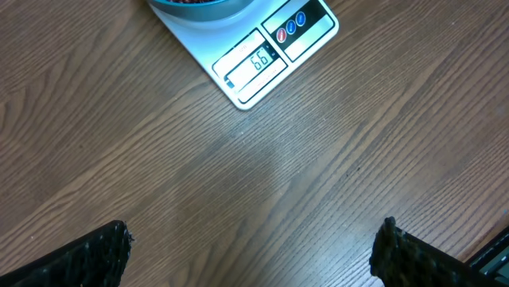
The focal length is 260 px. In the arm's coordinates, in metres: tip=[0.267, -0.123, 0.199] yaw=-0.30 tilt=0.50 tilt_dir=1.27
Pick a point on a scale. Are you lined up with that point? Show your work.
Scale: pixel (250, 47)
Spot straight below the gripper: (253, 181)
Gap right in the picture ≈ -0.007 m
Gap up in the picture ≈ 0.150 m
Picture right, in the arm's axes = (cos(yaw), sin(yaw)) = (cos(-0.30), sin(-0.30)) = (0.955, -0.296)
Picture up, in the arm's axes = (-sin(yaw), cos(yaw)) = (0.296, 0.955)
Move = gap right * picture right + gap up * picture up = -0.007 * (0.955, -0.296) + 0.150 * (0.296, 0.955) = (0.038, 0.145) m
Target = tip + move = (0.267, -0.123) + (0.038, 0.145) = (0.305, 0.022) m
Length of the move = sqrt(0.038^2 + 0.145^2) = 0.150 m
Lined up (within 0.02 m)? 0.150 >= 0.02, so no
